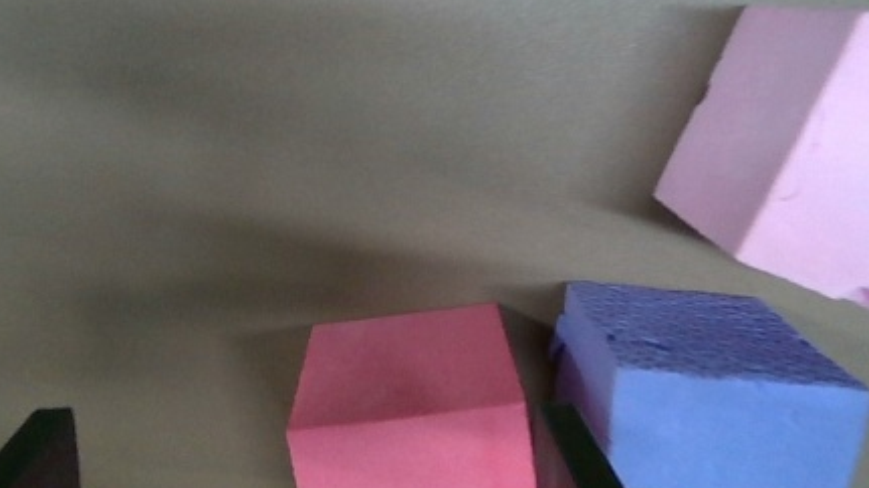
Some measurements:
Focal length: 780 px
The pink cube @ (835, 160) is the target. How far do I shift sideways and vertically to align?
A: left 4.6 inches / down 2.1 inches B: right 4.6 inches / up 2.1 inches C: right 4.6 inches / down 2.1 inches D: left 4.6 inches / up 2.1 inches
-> B: right 4.6 inches / up 2.1 inches
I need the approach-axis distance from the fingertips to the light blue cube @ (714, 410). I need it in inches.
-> 0.7 inches.
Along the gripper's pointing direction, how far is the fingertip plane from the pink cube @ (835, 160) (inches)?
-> 0.5 inches.
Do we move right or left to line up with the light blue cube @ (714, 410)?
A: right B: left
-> A: right
